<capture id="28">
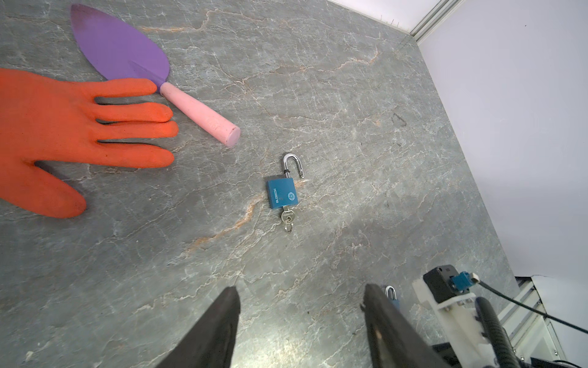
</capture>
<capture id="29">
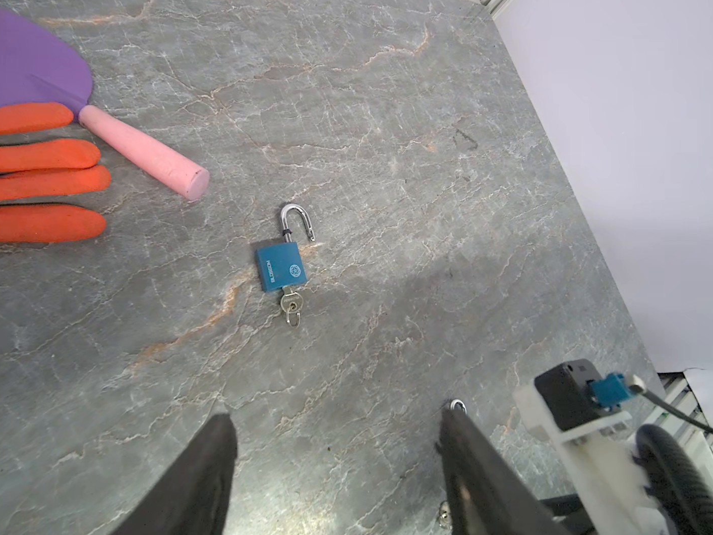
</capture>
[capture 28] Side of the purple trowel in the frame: left.
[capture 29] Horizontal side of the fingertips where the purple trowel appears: left
